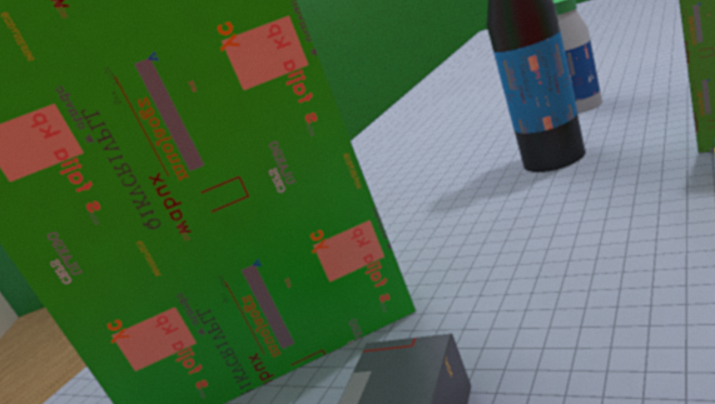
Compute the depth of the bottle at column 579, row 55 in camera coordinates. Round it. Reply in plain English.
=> Along the camera's viewing axis, the bottle at column 579, row 55 is 62 centimeters out.
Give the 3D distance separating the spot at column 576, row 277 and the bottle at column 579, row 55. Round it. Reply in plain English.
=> As the crow flies, the spot at column 576, row 277 to the bottle at column 579, row 55 is 34 centimeters.
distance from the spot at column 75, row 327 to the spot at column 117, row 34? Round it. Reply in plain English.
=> A straight line from the spot at column 75, row 327 to the spot at column 117, row 34 would be 17 centimeters long.
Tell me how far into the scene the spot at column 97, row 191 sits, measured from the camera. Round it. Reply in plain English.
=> The range from the camera to the spot at column 97, row 191 is 33 centimeters.
